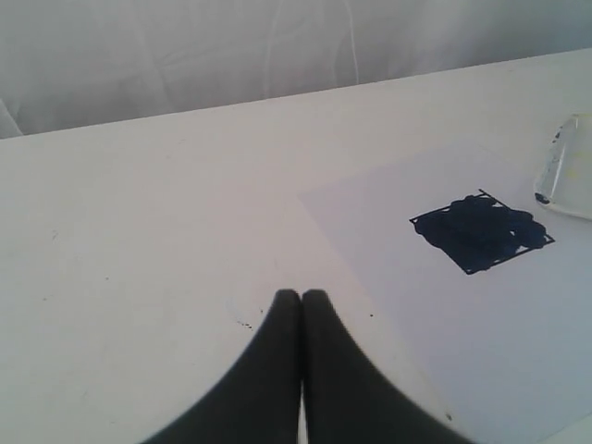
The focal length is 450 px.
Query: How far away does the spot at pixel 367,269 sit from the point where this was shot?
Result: In this image, the depth of the spot at pixel 367,269 is roughly 36.2 cm.
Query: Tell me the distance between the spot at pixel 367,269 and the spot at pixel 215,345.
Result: The vector from the spot at pixel 367,269 to the spot at pixel 215,345 has a length of 13.0 cm.
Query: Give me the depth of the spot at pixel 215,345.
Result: Seen from the camera, the spot at pixel 215,345 lies at a depth of 31.7 cm.
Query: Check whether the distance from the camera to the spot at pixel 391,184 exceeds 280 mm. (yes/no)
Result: Yes
